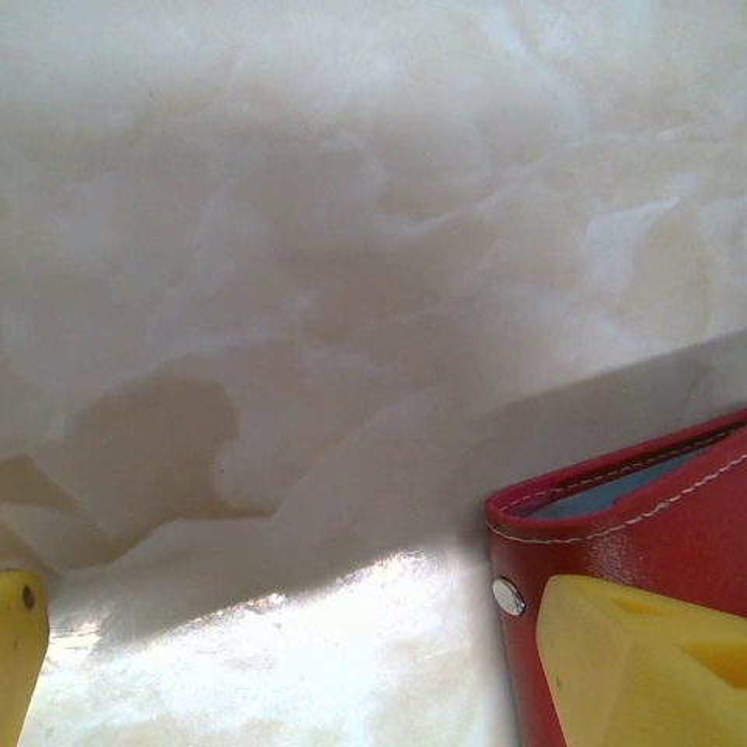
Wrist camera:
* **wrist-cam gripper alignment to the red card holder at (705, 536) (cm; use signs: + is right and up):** [+7, +0]
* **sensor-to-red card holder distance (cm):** 10
